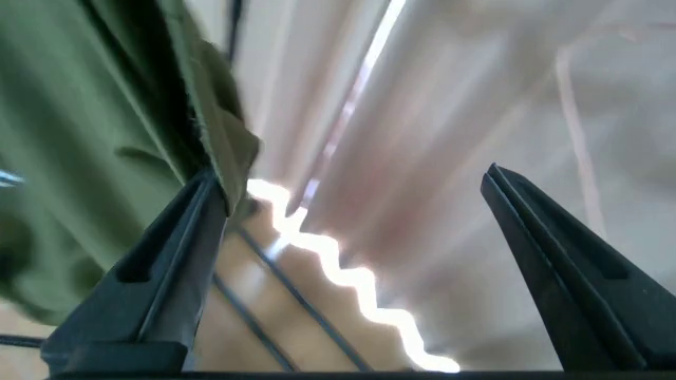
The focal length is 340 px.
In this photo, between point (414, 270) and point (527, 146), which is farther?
point (414, 270)

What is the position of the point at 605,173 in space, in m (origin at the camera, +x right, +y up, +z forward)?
(0.387, 0.024, 0.485)

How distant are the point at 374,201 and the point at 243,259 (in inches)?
18.33

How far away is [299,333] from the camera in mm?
967

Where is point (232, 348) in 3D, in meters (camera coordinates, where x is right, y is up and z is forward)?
(-0.277, -0.424, 0.903)

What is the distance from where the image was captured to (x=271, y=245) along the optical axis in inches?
42.48

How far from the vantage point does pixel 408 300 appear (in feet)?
3.158

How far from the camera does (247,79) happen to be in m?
0.809

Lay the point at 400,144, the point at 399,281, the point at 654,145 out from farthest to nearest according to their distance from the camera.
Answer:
the point at 399,281, the point at 400,144, the point at 654,145

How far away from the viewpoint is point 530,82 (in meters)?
0.473

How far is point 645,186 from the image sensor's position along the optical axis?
1.524 feet

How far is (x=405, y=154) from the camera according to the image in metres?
0.683

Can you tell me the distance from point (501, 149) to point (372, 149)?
0.261m

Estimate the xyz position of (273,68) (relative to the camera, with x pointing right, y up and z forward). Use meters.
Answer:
(-0.138, 0.264, 0.736)

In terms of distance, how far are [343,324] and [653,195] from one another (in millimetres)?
789

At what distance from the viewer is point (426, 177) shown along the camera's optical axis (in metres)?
0.682

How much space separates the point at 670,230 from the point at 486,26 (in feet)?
1.278

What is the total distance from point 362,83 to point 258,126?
37.2cm

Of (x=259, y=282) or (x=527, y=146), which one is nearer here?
(x=527, y=146)

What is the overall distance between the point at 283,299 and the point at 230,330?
0.548ft

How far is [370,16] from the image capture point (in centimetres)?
55.9

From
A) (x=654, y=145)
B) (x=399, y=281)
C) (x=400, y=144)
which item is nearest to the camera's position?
(x=654, y=145)

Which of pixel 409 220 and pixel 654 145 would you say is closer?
pixel 654 145
